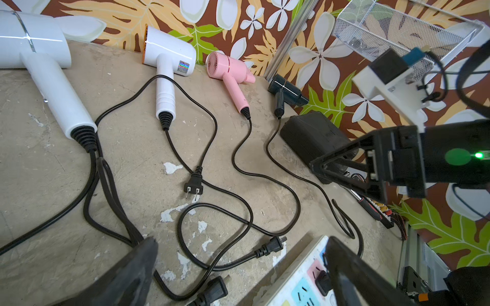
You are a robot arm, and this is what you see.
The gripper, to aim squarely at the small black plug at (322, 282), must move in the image down.
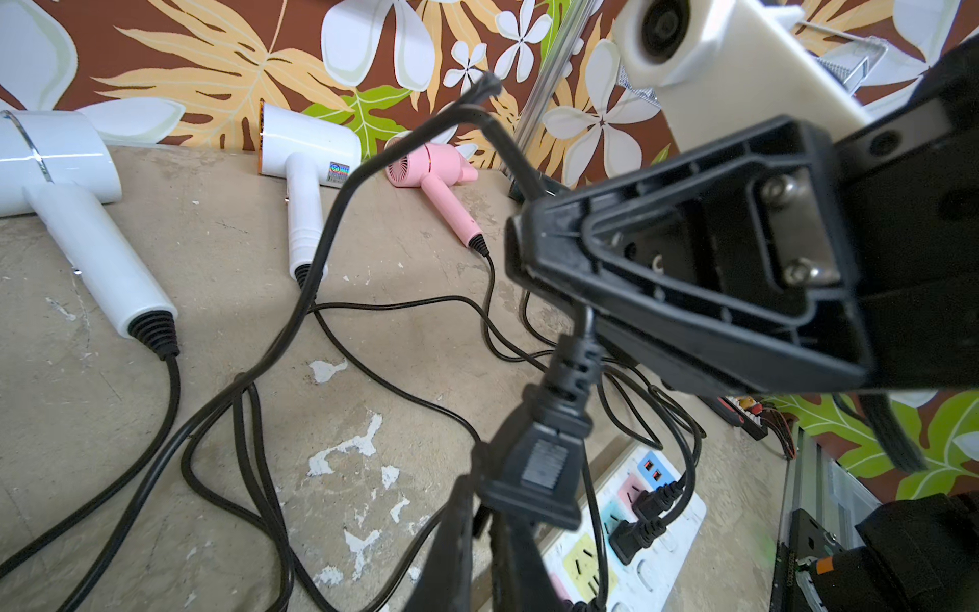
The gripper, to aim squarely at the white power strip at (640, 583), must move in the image down.
